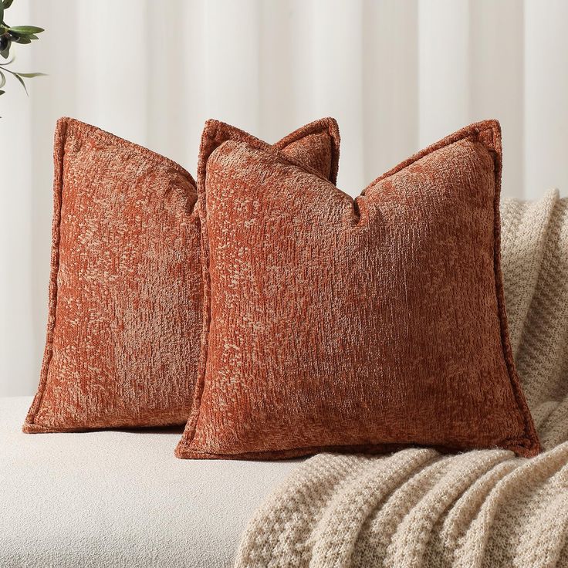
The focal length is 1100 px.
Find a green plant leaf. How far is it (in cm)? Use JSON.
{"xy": [25, 30], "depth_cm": 152.7}
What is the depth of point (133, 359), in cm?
131.1
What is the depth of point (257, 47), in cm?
192.2
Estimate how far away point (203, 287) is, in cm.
129.3
